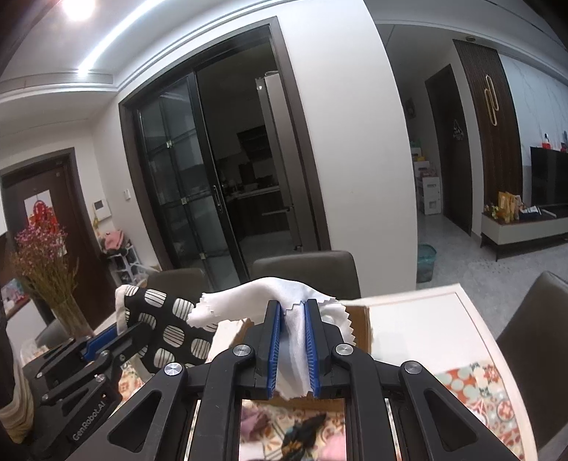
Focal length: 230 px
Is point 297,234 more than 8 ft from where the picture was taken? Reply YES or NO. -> NO.
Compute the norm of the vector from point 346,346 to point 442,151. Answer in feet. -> It comes to 11.8 ft.
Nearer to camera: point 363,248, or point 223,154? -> Point 363,248 sits closer.
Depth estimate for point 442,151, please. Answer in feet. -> Roughly 8.4 ft.
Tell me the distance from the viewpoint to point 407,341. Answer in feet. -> About 1.4 ft.
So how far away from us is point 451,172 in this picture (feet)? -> Roughly 8.0 ft.
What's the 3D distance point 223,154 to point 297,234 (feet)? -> My estimate is 8.4 ft.
